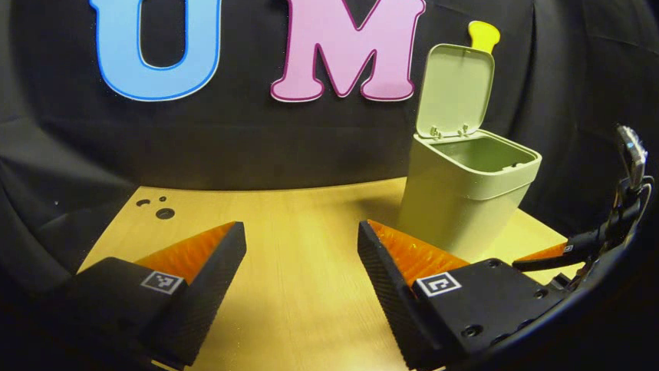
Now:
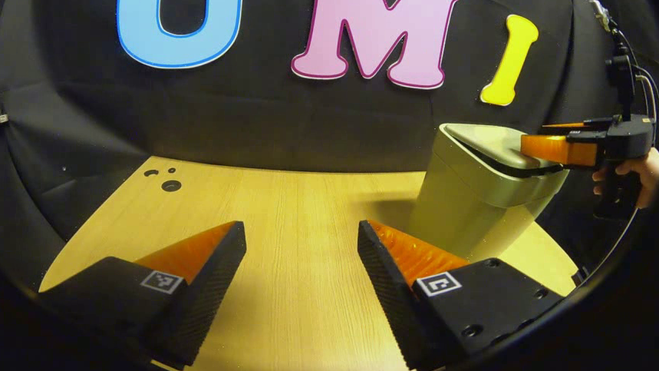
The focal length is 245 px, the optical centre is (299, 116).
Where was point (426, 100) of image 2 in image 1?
[399, 111]
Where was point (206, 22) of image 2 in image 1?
[187, 54]
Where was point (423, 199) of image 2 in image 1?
[406, 203]
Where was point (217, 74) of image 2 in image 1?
[200, 104]
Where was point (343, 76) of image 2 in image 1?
[319, 97]
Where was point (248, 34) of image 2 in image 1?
[227, 63]
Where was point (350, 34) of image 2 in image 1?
[323, 57]
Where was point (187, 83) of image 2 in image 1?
[171, 114]
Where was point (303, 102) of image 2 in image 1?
[284, 124]
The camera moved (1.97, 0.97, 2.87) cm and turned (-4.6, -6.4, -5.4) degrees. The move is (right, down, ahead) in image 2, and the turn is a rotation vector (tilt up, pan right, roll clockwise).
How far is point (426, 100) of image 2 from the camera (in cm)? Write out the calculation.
Same point in image 1: (399, 111)
Lens distortion: too large to triangulate
Estimated depth ≈ 51.5 cm
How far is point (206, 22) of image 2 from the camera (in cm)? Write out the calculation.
Same point in image 1: (187, 54)
Lens distortion: too large to triangulate
Estimated depth ≈ 40.9 cm
